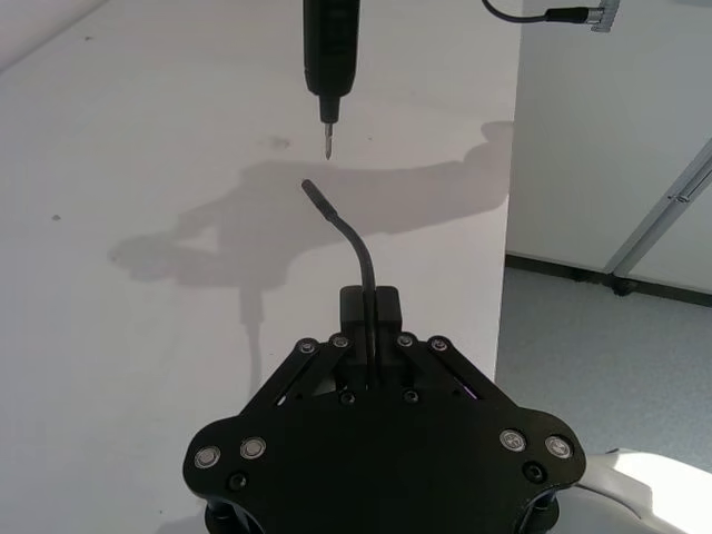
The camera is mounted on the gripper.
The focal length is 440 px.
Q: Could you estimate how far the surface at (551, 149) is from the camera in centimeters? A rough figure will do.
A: About 100 cm
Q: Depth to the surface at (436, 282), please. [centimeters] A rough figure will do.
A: About 32 cm
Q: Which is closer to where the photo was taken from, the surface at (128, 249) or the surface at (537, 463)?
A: The surface at (537, 463)
